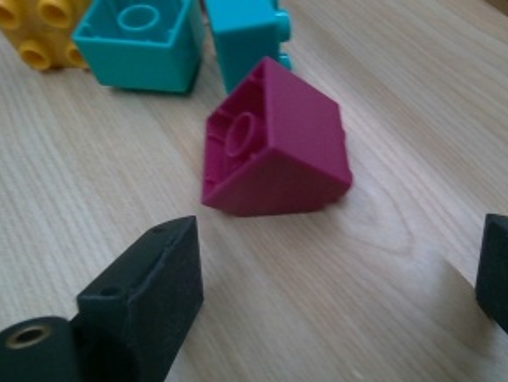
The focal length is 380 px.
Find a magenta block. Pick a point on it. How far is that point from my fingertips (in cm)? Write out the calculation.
Where the fingertips would meet: pixel (337, 239), depth ≈ 11.2 cm
Magenta block: pixel (279, 172), depth ≈ 9.5 cm
Forward = object depth − fingertip depth = 9.5 − 11.2 = -1.7 cm
Right of the fingertips ≈ -1.6 cm
Down from the fingertips ≈ -1.8 cm
Straight-line distance = √(forward² + right² + down²) = √((-1.7)² + (-1.6)² + (-1.8)²) = 2.9 cm
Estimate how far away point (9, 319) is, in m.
0.098
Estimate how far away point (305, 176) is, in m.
0.098
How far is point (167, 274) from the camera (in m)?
0.070
